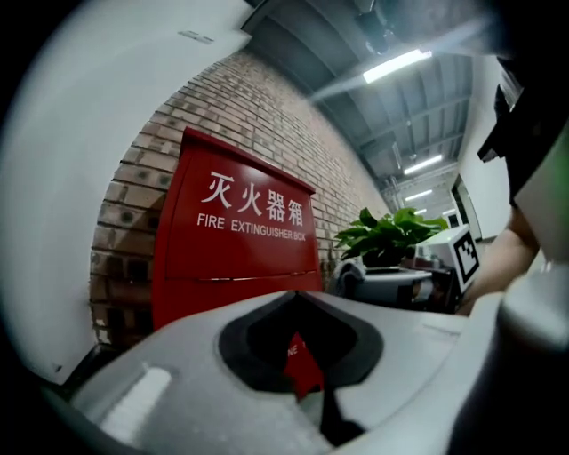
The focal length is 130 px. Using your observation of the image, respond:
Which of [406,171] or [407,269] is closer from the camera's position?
[407,269]

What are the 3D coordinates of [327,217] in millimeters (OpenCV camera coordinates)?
(243, -43, 849)

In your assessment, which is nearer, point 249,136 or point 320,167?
point 249,136

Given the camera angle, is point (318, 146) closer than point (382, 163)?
Yes

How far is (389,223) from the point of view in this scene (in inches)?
17.83

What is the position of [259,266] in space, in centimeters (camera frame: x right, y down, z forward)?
(-5.4, 7.4, 22.3)

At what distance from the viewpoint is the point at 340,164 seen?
55.17 inches

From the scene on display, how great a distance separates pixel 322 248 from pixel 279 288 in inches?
20.40

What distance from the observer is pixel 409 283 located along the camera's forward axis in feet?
0.338

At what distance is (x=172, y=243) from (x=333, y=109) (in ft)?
9.593

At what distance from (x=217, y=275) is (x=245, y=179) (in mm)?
179

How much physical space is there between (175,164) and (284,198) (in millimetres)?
359

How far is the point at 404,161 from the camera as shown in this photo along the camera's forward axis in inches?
107.30

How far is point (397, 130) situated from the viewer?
204.5 centimetres

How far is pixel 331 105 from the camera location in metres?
1.863

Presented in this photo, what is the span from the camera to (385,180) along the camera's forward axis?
327.4 cm

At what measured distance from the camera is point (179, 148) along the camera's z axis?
1.074ft

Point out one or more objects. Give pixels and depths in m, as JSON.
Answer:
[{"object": "leafy green plant", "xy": [391, 233], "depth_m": 0.438}]
